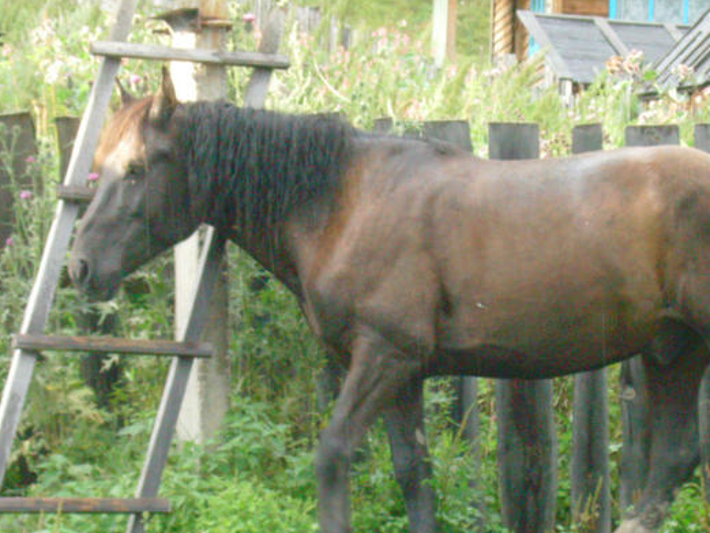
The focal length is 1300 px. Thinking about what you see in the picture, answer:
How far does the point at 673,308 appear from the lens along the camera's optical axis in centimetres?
478

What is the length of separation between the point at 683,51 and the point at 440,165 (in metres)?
12.7

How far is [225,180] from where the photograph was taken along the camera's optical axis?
4.96 metres

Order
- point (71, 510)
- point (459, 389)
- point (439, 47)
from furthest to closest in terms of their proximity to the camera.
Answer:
point (439, 47) → point (459, 389) → point (71, 510)

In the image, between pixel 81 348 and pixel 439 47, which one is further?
pixel 439 47

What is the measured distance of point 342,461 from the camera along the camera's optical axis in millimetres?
4763

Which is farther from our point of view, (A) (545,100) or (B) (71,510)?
(A) (545,100)

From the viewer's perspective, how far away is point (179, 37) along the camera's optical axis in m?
5.89

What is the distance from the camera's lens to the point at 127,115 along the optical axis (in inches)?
198

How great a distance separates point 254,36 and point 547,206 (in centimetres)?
318

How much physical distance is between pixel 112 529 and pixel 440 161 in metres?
1.95

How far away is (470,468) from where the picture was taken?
220 inches

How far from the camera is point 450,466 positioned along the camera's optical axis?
213 inches

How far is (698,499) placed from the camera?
5618 millimetres

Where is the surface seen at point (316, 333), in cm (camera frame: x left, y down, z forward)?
(14, 25, 498)

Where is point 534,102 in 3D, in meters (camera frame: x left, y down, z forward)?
(-1.23, -1.11, 8.87)

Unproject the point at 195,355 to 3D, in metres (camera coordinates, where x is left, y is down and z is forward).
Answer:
(0.63, 0.35, 5.18)

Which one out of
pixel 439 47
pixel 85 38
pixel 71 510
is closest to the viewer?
pixel 71 510

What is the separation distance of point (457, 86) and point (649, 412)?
3.71m

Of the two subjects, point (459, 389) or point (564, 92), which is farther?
point (564, 92)

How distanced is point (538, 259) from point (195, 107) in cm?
142

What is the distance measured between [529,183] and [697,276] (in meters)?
0.72

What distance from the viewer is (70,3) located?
11.4 metres
